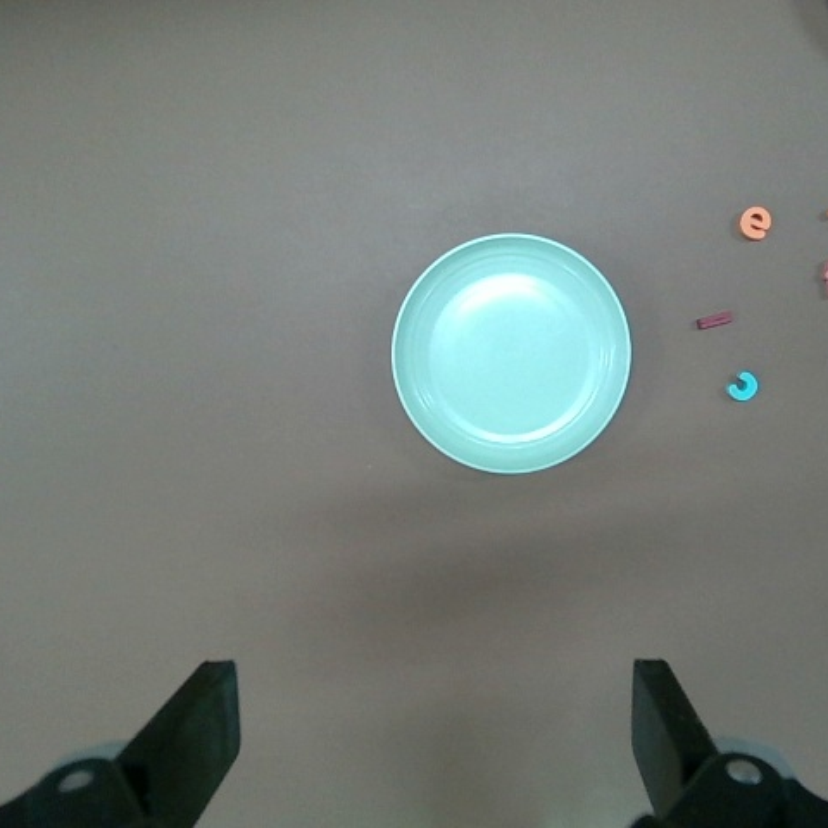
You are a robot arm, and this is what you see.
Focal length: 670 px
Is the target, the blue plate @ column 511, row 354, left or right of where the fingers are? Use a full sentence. To grasp the blue plate @ column 511, row 354, the jaws have to slide right.
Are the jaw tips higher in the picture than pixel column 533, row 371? No.
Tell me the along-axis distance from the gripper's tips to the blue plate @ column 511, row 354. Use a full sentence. Moving straight along its axis, the tool tip reaches the level of the blue plate @ column 511, row 354 after 41.6 cm.
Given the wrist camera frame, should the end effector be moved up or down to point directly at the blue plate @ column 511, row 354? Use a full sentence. Aiming the end effector at the blue plate @ column 511, row 354 requires, in the camera image, a move up.
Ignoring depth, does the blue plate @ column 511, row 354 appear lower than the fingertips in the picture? No.
